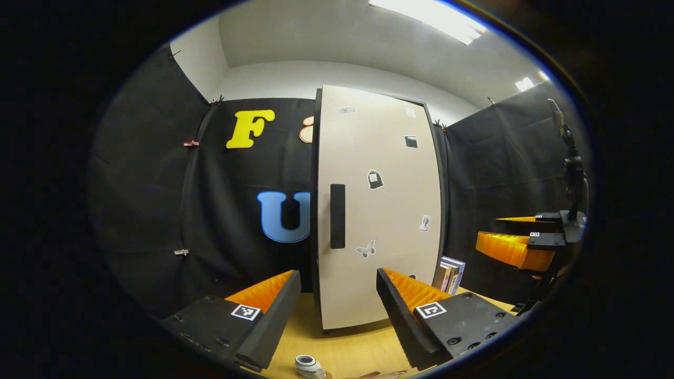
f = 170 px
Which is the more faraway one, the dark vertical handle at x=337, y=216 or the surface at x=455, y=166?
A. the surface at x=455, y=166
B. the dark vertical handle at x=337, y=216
A
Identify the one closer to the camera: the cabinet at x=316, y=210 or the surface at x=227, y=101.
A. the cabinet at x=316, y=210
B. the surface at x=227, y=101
A
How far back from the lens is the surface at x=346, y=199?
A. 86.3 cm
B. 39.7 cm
B
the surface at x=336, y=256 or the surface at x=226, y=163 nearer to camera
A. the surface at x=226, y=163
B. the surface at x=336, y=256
B
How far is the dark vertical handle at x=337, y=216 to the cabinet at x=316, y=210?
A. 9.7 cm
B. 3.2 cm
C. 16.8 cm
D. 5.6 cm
D
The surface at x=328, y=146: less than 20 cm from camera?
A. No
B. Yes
A
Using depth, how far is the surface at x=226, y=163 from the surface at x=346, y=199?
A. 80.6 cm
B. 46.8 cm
A
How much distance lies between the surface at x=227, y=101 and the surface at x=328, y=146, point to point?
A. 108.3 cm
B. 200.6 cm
A
